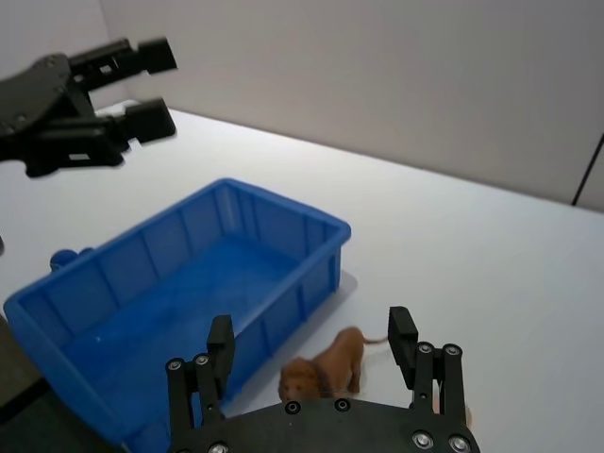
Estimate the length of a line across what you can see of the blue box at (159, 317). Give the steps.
Actual size ≈ 24.6 cm
Edges: (58, 396), (306, 205)
Apparent size = √((306 - 58)² + (396 - 205)²) = 313 px
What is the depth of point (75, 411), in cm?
21.4
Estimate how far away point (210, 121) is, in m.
0.77
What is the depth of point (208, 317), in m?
0.36
